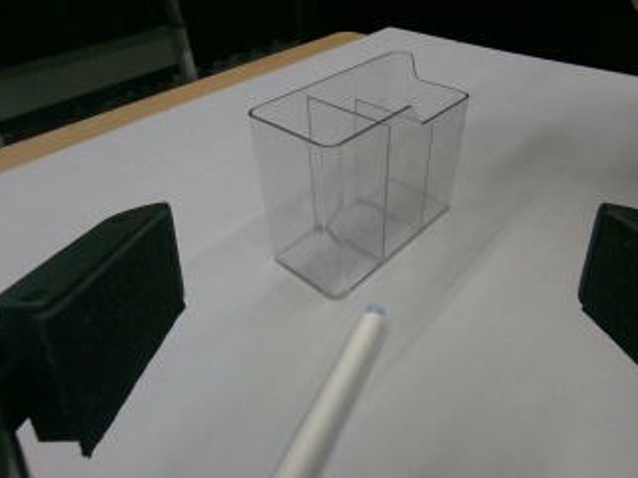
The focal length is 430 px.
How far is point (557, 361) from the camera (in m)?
0.22
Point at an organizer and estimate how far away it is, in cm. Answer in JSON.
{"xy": [359, 170], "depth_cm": 21.4}
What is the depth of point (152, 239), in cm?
7.9
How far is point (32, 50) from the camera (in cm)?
167.0
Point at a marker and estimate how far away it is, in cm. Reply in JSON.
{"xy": [329, 395], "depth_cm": 20.1}
